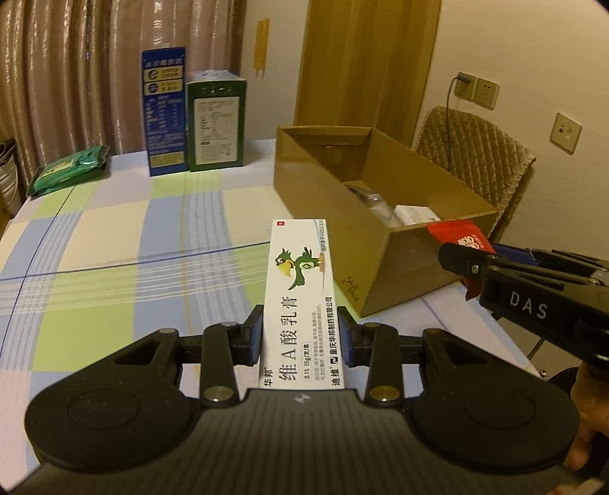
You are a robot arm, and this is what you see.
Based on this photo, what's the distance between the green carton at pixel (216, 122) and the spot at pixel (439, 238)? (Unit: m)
They're about 0.512 metres apart.
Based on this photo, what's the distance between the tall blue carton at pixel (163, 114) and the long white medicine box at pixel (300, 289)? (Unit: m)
They're about 0.521 metres apart.
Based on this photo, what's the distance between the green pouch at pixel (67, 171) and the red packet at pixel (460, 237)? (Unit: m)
They're about 0.729 metres apart.
